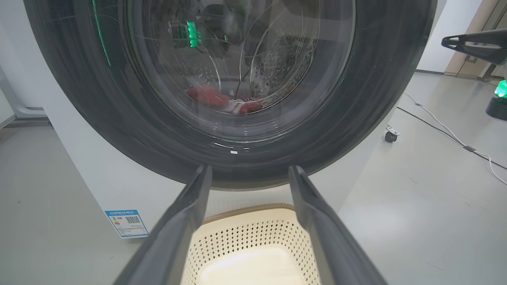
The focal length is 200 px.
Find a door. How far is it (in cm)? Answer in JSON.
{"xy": [250, 170], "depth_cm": 32.0}
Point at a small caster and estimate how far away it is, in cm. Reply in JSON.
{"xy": [391, 137], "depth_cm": 93.6}
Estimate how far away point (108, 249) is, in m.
0.427
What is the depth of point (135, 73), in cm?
24.9
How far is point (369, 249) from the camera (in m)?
0.477
